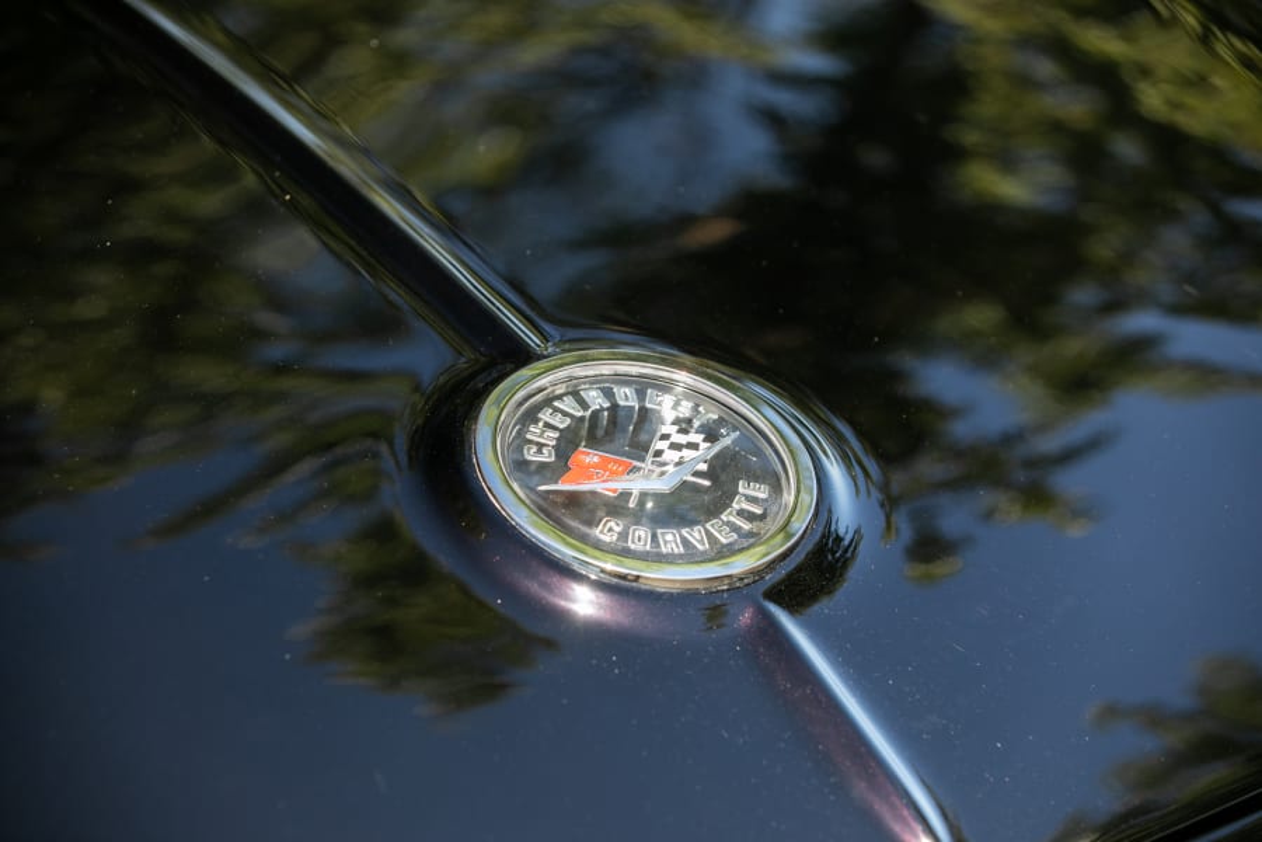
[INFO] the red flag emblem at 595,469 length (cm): 2
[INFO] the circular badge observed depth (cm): 69
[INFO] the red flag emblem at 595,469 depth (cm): 69
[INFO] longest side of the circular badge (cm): 10
